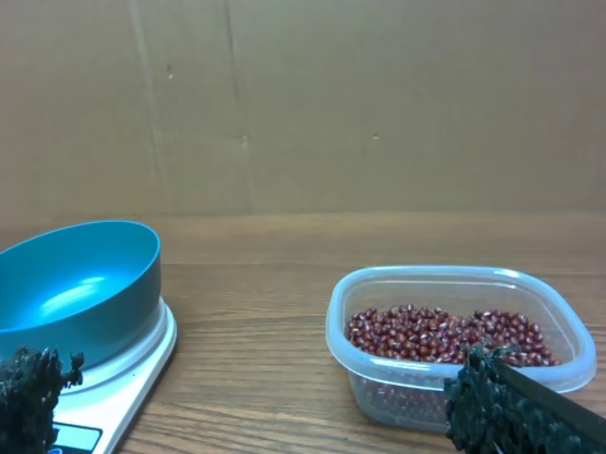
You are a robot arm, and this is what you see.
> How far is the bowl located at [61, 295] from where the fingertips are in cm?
37.2
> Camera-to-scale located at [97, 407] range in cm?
30.3
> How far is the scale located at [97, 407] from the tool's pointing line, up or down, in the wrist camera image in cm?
17.9 down
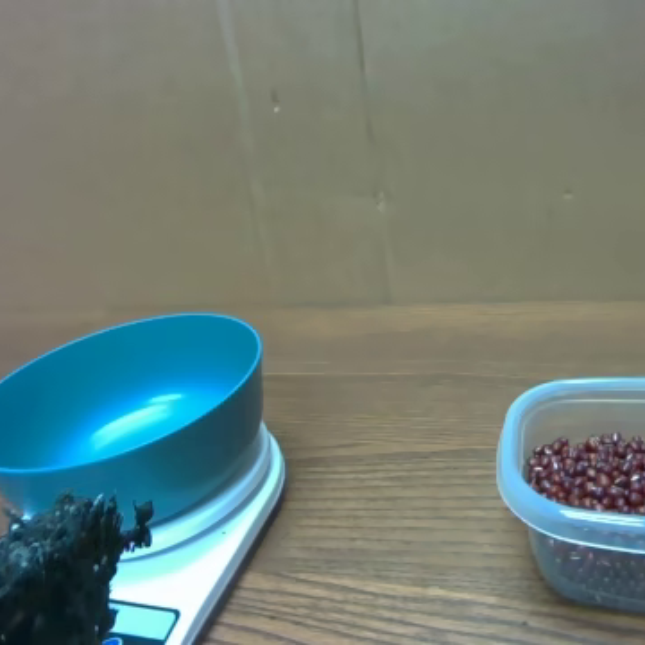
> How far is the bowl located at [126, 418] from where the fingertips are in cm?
37.2
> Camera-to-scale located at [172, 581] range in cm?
30.2
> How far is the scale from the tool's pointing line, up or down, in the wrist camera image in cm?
17.9 down
